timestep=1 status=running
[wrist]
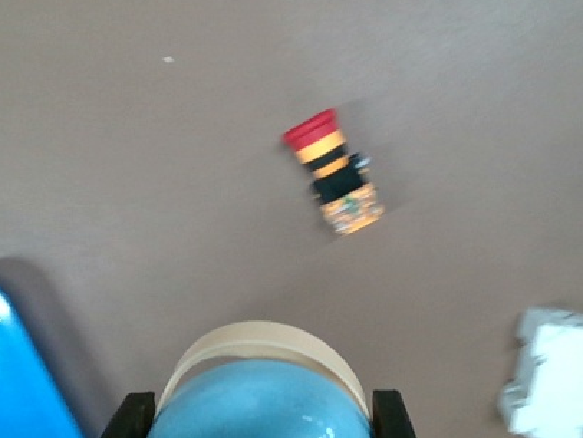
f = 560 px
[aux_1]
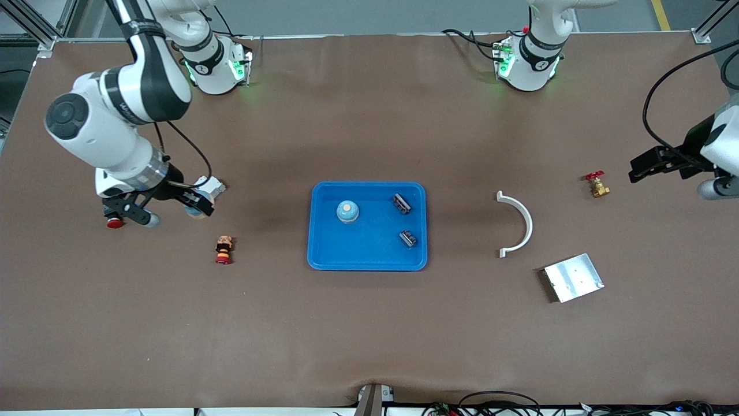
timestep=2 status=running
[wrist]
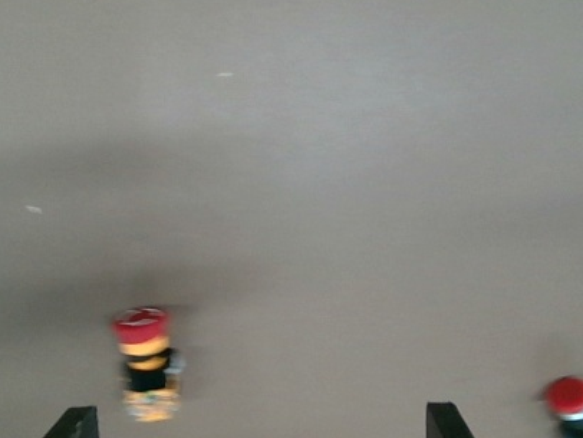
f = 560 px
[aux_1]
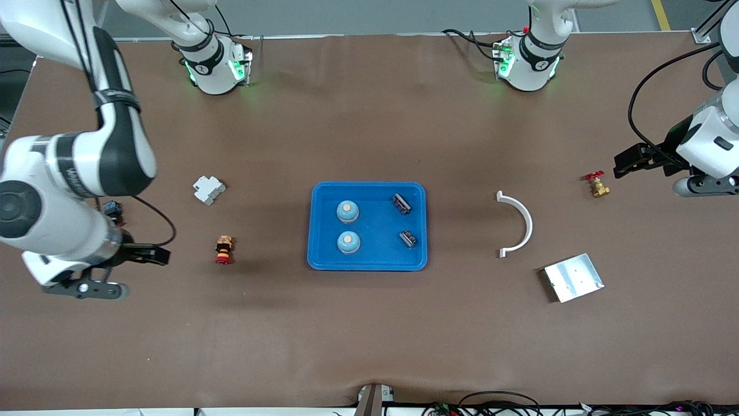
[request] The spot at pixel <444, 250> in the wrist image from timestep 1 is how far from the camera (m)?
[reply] Close to 0.376 m.
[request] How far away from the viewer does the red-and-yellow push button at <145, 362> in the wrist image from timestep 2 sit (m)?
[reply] It's roughly 0.402 m from the lens.
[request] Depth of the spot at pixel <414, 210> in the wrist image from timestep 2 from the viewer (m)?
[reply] 0.438 m or so.
